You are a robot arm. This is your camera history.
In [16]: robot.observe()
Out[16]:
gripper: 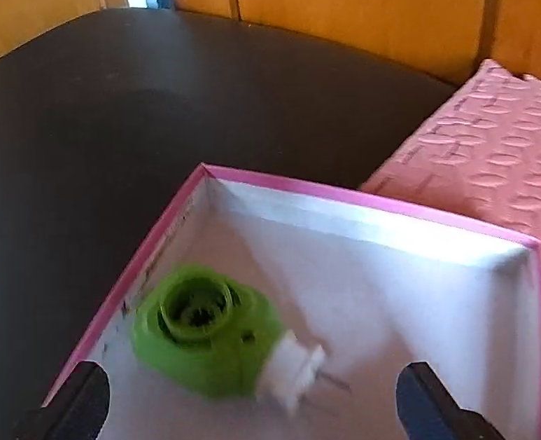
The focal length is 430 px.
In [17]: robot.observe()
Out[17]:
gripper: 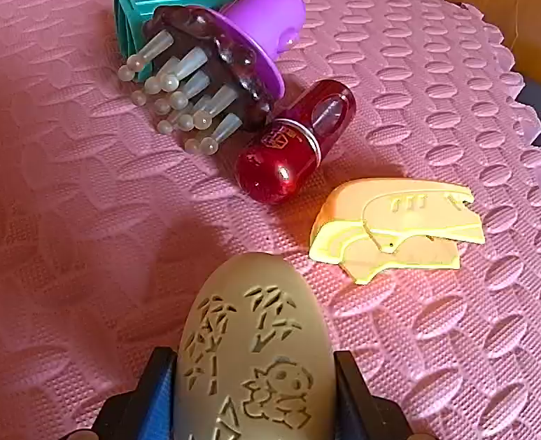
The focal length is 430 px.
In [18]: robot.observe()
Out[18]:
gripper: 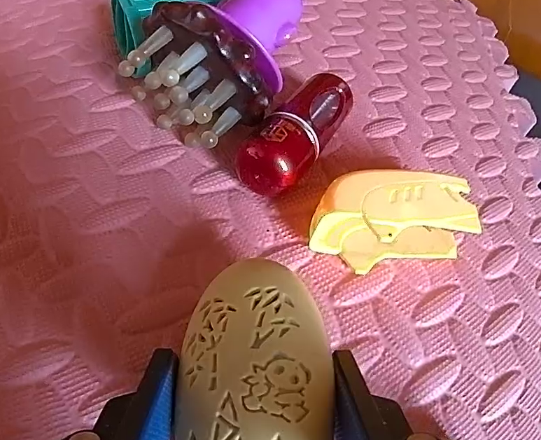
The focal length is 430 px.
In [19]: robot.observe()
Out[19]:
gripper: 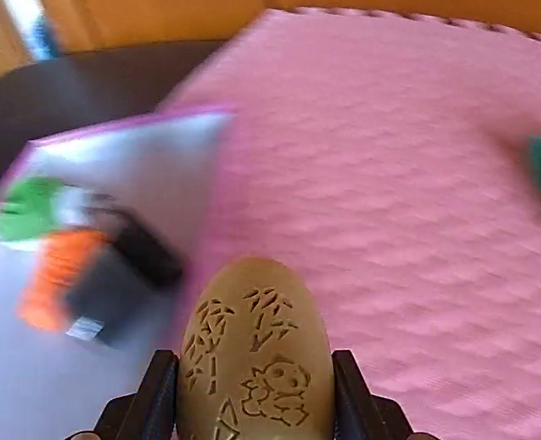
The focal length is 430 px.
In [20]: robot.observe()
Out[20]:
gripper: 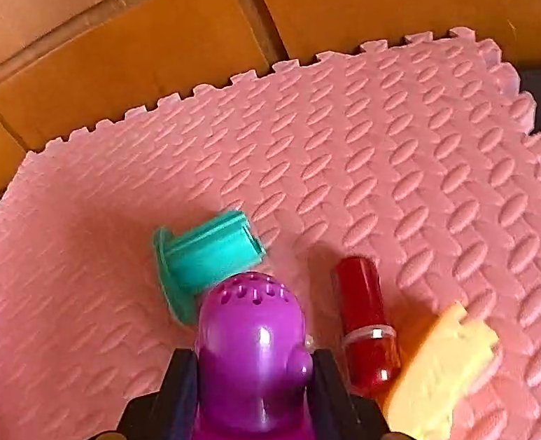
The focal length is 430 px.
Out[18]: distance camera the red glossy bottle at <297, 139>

0.158m.

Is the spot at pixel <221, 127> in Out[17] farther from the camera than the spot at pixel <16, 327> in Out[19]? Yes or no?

No.

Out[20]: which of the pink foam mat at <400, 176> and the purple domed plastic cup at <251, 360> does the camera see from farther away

The pink foam mat.

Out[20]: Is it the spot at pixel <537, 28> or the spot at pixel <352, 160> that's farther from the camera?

The spot at pixel <537, 28>.

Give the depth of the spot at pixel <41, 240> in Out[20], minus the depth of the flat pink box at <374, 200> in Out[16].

0.168m.

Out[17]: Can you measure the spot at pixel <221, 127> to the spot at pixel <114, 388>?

0.102m.

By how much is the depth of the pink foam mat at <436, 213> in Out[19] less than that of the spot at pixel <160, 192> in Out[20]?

0.118m.

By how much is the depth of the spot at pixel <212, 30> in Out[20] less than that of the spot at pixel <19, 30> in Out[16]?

1.036m.

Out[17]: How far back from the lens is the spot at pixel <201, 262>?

0.150m.

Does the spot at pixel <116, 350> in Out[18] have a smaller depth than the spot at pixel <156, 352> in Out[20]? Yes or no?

Yes.

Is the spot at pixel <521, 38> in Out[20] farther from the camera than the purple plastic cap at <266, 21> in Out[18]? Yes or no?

Yes.

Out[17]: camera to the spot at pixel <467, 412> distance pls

0.129m.

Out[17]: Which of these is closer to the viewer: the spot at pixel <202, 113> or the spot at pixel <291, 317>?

The spot at pixel <291, 317>.

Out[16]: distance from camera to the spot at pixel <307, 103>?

0.401m.

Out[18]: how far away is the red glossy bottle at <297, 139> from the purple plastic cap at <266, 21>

0.053m.

